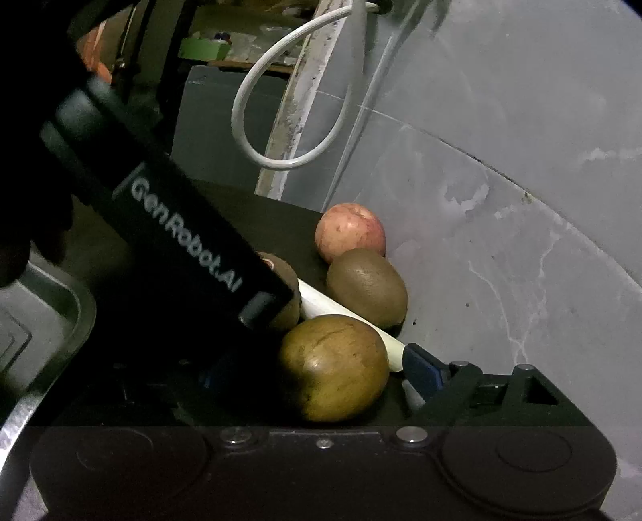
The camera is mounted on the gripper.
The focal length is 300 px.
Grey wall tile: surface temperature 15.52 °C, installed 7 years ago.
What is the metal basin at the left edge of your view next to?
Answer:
The dark countertop
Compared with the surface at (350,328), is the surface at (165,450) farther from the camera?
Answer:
No.
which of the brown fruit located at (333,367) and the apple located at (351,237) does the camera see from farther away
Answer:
The apple.
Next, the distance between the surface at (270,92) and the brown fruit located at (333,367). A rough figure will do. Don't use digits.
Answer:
Eighty-nine centimetres.
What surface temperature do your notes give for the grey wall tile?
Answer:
15.52 °C
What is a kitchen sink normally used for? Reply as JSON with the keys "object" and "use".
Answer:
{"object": "kitchen sink", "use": "washing dishes, food and hands"}
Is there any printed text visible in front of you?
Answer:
Yes, there is.
